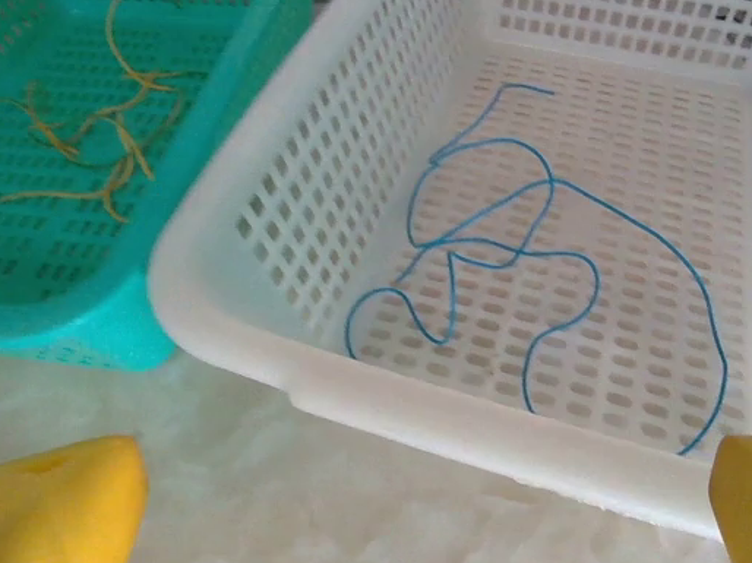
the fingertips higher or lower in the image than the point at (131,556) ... Higher.
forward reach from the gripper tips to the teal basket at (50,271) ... 193 millimetres.
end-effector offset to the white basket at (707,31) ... Right 181 millimetres, up 39 millimetres, forward 320 millimetres.
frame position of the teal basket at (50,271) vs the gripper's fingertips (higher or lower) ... Higher.
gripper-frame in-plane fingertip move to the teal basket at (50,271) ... Left 195 millimetres, down 67 millimetres.
